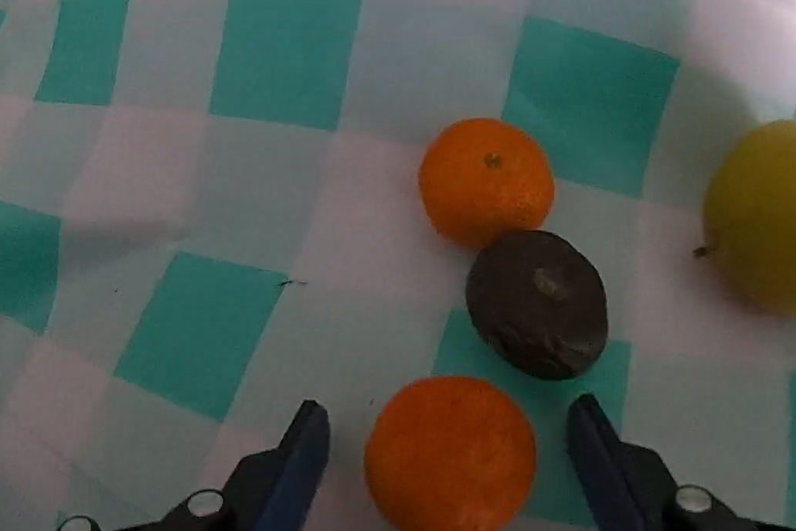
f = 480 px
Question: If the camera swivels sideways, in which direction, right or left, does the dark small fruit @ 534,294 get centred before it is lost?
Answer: right

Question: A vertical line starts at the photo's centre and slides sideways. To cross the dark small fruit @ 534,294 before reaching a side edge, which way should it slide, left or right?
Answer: right

